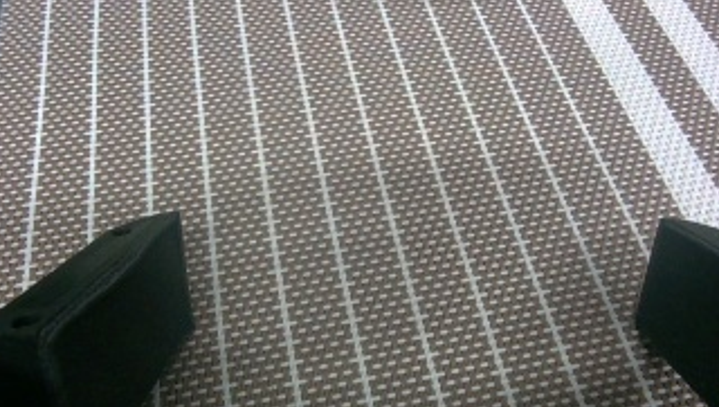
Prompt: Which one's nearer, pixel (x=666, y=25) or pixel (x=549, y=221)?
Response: Pixel (x=549, y=221).

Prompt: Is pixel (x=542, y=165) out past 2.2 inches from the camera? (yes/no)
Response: Yes.

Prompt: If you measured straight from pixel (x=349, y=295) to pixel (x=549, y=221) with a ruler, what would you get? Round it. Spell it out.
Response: Two inches.

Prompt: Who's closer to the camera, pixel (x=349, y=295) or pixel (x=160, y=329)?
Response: Pixel (x=160, y=329).

